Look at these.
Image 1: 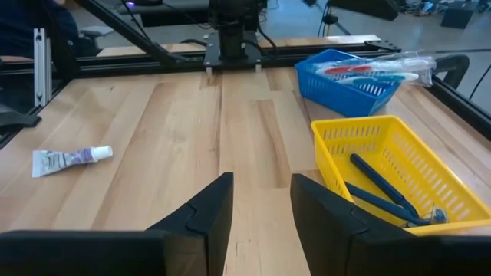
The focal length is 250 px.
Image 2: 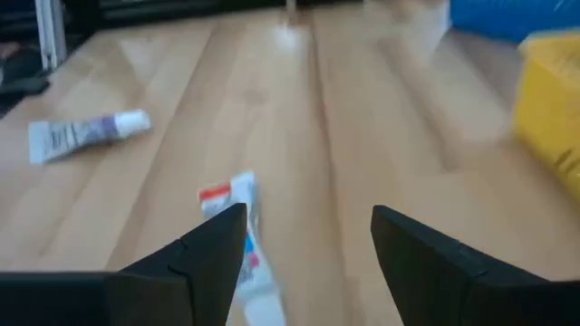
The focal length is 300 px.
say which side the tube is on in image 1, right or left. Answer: Left.
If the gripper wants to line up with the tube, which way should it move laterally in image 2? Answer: Left.
